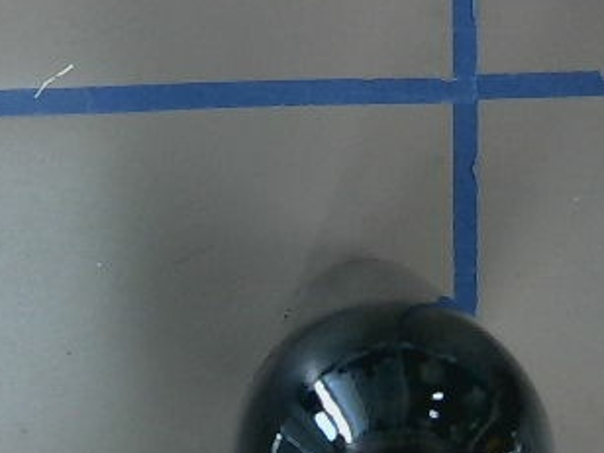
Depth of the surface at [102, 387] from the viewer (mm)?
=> 358 mm
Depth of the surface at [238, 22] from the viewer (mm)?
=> 341 mm
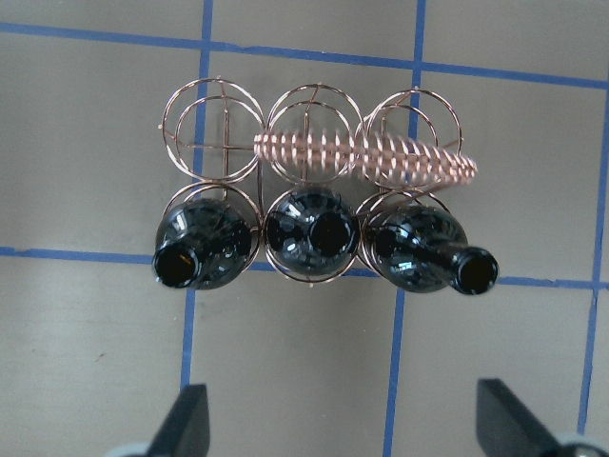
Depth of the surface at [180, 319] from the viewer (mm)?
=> 492 mm
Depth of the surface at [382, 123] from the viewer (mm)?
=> 498 mm
